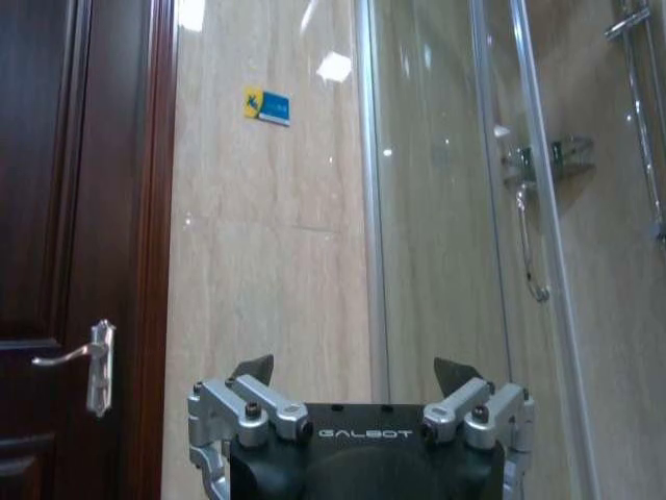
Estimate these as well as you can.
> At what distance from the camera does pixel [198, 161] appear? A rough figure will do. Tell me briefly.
That's 76 centimetres.
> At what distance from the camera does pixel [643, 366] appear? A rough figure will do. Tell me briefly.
That's 103 centimetres.
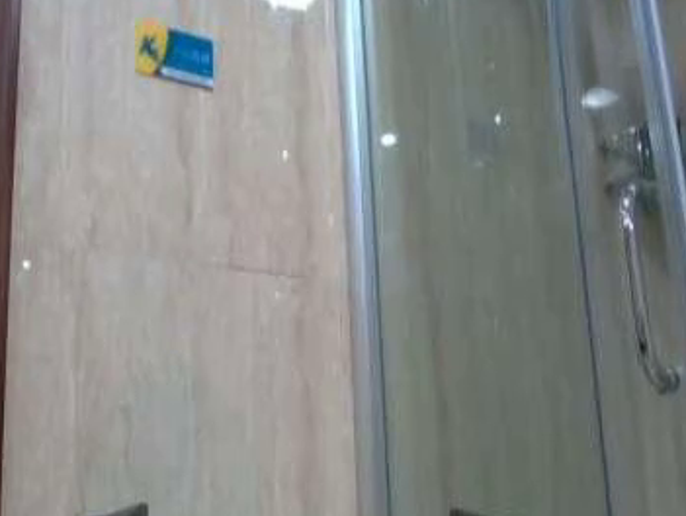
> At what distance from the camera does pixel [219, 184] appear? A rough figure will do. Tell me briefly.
That's 90 centimetres.
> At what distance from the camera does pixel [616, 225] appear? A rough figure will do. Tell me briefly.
That's 66 centimetres.
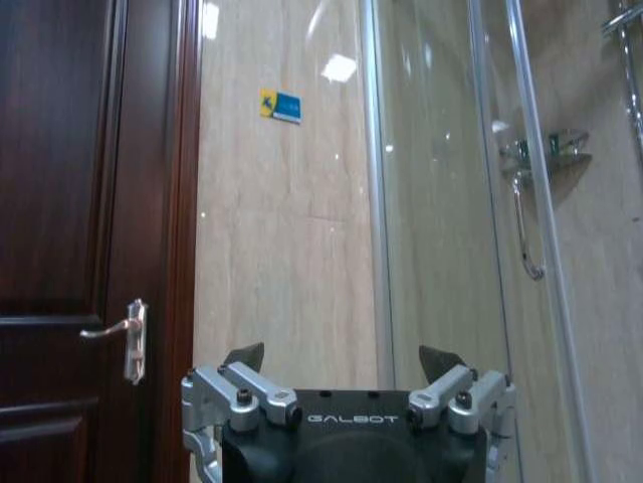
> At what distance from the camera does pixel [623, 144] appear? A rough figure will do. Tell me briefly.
That's 111 centimetres.
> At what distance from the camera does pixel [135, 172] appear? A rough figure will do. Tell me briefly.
That's 81 centimetres.
